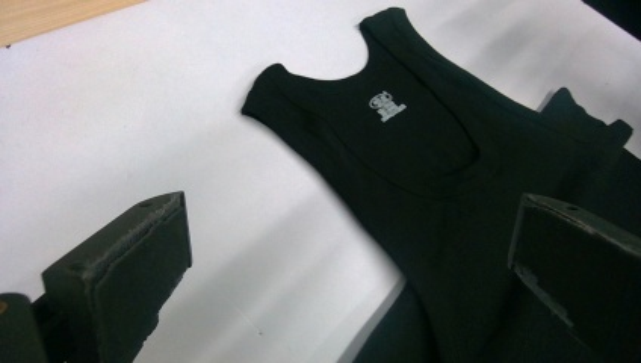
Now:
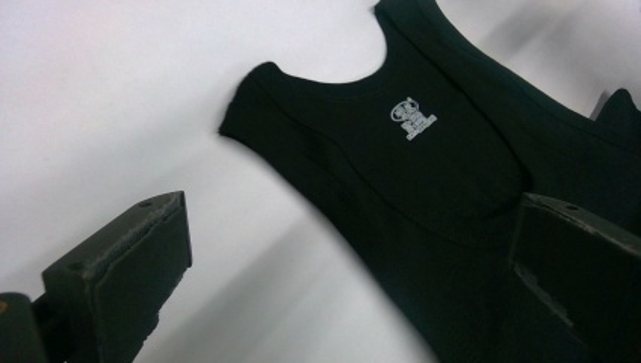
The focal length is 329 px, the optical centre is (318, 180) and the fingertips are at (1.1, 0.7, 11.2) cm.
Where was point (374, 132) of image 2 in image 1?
[356, 115]
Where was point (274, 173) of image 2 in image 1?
[281, 140]
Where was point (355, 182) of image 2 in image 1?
[341, 149]
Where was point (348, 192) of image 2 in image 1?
[336, 157]
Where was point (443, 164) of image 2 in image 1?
[410, 139]
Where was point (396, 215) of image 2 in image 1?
[372, 174]
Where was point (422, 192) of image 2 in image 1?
[392, 159]
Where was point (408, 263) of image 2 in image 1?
[380, 207]
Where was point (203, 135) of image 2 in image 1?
[229, 114]
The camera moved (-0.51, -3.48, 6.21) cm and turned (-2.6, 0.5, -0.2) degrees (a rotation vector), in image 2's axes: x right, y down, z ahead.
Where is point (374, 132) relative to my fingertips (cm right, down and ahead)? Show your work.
Match in image 1: (356, 115)
Lens distortion: small
Without the rotation = (356, 115) rotated by (2.6, -0.5, 0.2) degrees = (354, 100)
Disparity in y = 100 - 132 = -32 px
Pixels from centre = 100 - 180 = -80 px
Depth = (focal length * move down - pixels from centre * move ahead) / disparity = (329 * (-3.48) - (-80) * 6.21) / (-32) = (-1144.92 - (-496.8)) / (-32) = -648.12 / (-32) = 20.3 cm
Right of the camera = (x - centre x) * depth / focal length = (374 - 318) * 20.3 / 329 = 3.5 cm
Down from the camera = (y - centre y) * depth / focal length = (132 - 180) * 20.3 / 329 = -3.0 cm
From the fingertips = (right, down, depth) - fingertips = (3.5, -3.0, 20.3) - (1.1, 0.7, 11.2) = (2.4, -3.7, 9.1) cm
Would closing now pinch that exact spot? no
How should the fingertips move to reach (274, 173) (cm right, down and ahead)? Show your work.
Match in image 1: (281, 140)
Lens distortion: small
Without the rotation = (281, 140) rotated by (2.6, -0.5, 0.2) degrees = (278, 125)
Disparity in y = 125 - 173 = -48 px
Pixels from centre = 125 - 180 = -55 px
Depth = (focal length * move down - pixels from centre * move ahead) / disparity = (329 * (-3.48) - (-55) * 6.21) / (-48) = (-1144.92 - (-341.55)) / (-48) = -803.37 / (-48) = 16.7 cm
Right of the camera = (x - centre x) * depth / focal length = (274 - 318) * 16.7 / 329 = -2.2 cm
Down from the camera = (y - centre y) * depth / focal length = (173 - 180) * 16.7 / 329 = -0.4 cm
From the fingertips = (right, down, depth) - fingertips = (-2.2, -0.4, 16.7) - (1.1, 0.7, 11.2) = (-3.3, -1.1, 5.5) cm
Would closing now pinch that exact spot? no
